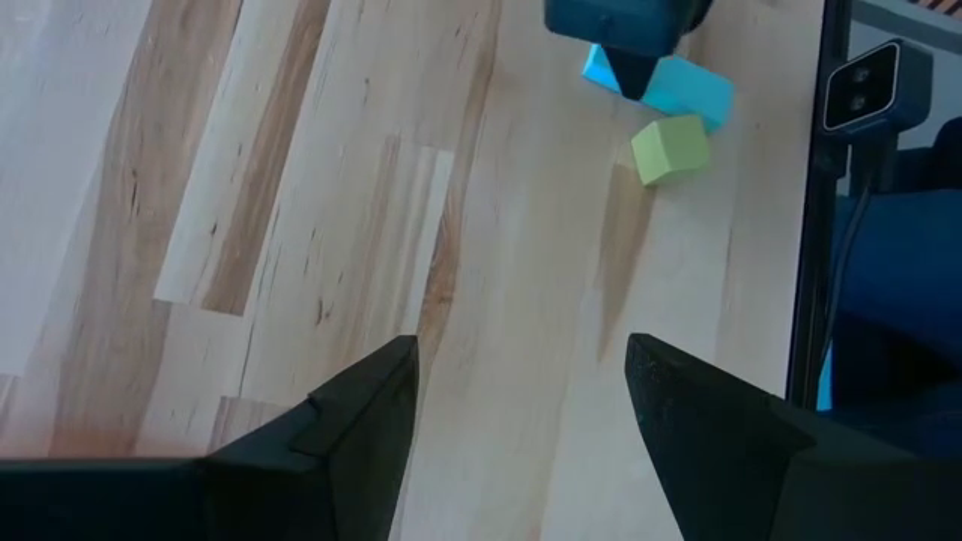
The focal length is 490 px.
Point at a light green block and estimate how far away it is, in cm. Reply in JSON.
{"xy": [669, 145], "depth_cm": 27.3}
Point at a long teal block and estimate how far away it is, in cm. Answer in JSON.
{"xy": [689, 90], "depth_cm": 29.8}
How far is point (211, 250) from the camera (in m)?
0.252
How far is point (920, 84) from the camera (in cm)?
27.9
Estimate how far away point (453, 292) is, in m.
0.272
